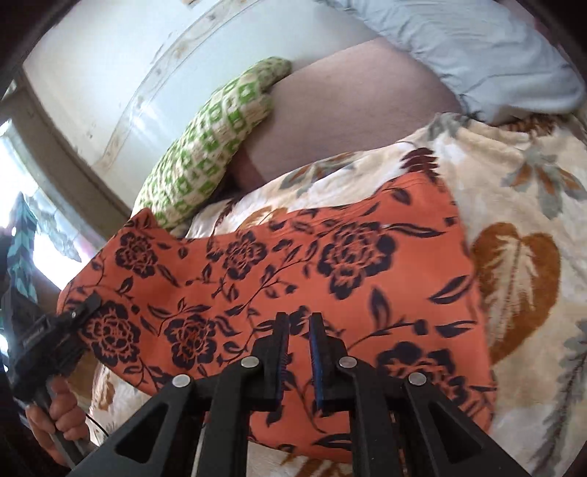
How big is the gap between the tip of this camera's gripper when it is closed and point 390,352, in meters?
0.068

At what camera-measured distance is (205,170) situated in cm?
43.1

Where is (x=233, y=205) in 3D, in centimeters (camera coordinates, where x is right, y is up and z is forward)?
(-14.6, 12.1, 49.2)

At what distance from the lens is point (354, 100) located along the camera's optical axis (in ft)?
1.097

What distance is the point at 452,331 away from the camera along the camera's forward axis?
0.380 ft

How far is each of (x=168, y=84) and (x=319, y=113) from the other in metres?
0.682

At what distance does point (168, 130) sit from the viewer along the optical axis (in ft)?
2.373

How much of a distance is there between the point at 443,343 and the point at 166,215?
1.904ft

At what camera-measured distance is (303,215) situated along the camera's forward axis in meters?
0.287

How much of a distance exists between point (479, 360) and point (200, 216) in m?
0.567

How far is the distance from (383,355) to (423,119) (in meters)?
0.409

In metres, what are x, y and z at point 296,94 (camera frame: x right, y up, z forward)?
(-0.001, 0.330, 0.369)

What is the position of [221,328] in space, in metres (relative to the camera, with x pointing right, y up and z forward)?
(-0.076, -0.070, 0.209)

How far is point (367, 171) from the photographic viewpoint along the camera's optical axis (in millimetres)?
307

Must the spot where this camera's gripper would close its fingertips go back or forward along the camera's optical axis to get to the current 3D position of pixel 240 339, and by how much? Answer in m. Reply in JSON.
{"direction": "forward", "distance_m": 0.058}

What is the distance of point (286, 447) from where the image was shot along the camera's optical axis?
12.9 cm

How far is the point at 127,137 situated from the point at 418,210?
3.958 feet

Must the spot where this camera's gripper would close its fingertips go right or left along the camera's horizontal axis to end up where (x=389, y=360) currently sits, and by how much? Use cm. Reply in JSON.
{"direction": "right", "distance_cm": 6.1}

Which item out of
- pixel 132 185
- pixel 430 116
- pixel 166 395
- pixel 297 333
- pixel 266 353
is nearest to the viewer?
pixel 166 395

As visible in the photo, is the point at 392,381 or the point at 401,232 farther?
the point at 401,232

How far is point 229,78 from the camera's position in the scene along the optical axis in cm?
55.2

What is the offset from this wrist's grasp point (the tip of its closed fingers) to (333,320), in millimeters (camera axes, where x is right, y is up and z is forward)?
(27, -12, 44)

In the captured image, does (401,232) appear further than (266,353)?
Yes

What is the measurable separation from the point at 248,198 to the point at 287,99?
0.762 ft

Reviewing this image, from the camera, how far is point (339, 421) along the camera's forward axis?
129 mm

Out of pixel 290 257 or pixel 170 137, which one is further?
pixel 170 137

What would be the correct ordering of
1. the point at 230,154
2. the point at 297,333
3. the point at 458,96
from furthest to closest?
the point at 230,154
the point at 458,96
the point at 297,333
